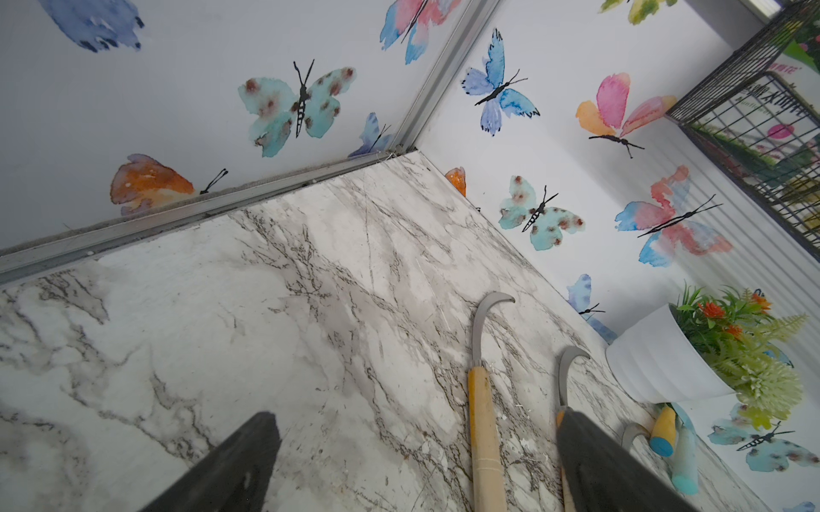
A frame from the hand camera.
Is the white flower pot located at 659,368 more than 3 inches wide from edge to edge?
1) No
2) Yes
-> 2
Versus the wooden handle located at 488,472, is the white flower pot located at 659,368 further right or further left in the image?
1) left
2) right
-> 2
If the wooden handle is the reference, is the white flower pot located at 659,368 closer to the camera or farther away?
1) farther
2) closer
-> 1
